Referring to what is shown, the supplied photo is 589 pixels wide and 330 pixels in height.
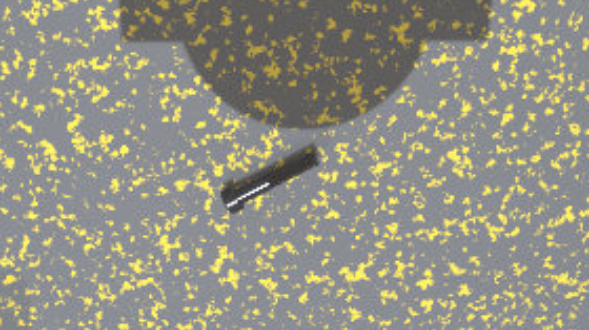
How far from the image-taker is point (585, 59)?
0.236m

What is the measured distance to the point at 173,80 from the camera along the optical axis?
233 mm

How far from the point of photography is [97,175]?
24.2cm

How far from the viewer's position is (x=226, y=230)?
9.82 inches

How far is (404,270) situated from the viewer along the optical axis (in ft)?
0.843

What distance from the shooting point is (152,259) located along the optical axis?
25.2cm

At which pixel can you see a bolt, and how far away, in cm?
[266,181], 23.7 cm

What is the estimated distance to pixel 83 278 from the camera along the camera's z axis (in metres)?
0.253

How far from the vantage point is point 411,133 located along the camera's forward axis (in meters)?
0.241
